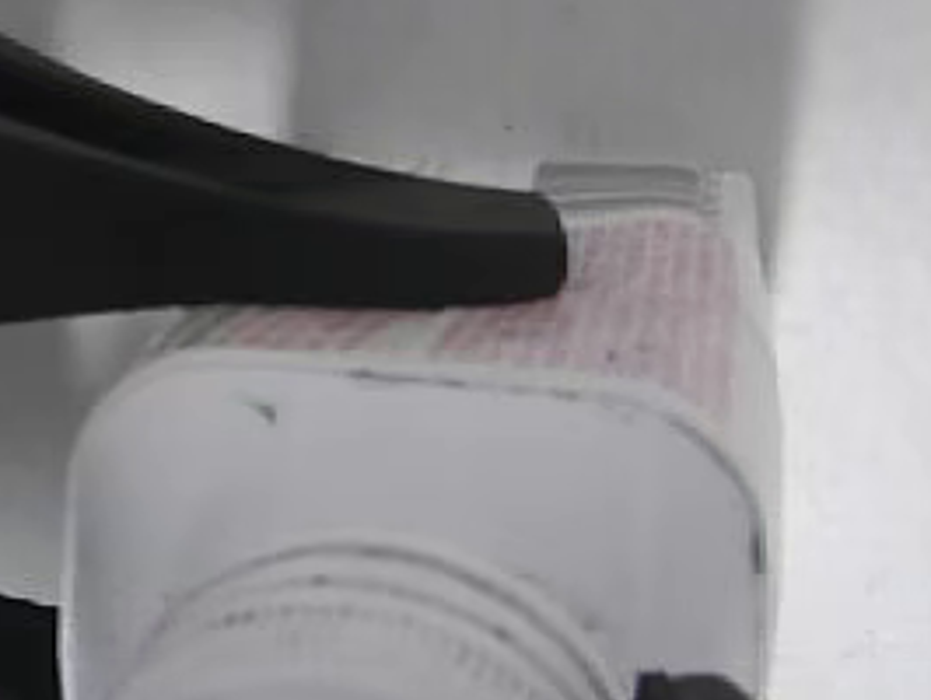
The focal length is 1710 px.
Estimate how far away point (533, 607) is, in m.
0.122
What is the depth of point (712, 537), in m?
0.130
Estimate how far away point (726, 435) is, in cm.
13.3
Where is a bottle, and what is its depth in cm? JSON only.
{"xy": [390, 554], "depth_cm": 12.3}
